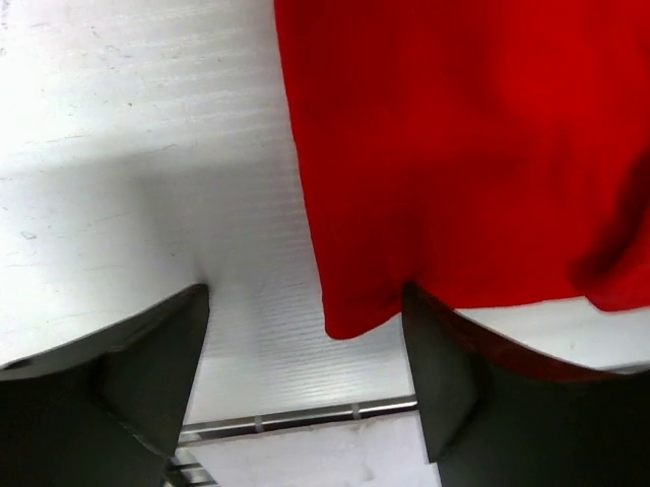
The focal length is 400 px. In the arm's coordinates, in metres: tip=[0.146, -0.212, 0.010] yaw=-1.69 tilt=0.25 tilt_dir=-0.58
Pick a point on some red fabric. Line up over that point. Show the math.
Red fabric: at (472, 132)
Spot straight below the gripper: (302, 288)
Offset right in the image ≈ 0.050 m
Offset up in the image ≈ 0.060 m
Image right, in the arm's axes = (cos(yaw), sin(yaw)) = (cos(-1.69), sin(-1.69)) = (-0.119, -0.993)
Image up, in the arm's axes = (-sin(yaw), cos(yaw)) = (0.993, -0.119)
Move = offset right * image right + offset up * image up = 0.050 * (-0.119, -0.993) + 0.060 * (0.993, -0.119) = (0.054, -0.057) m
New position = tip + move = (0.146, -0.212) + (0.054, -0.057) = (0.200, -0.269) m
Distance to move = sqrt(0.054^2 + (-0.057)^2) = 0.079 m
Lined up before the move (within 0.02 m)? 0.079 >= 0.02, so no
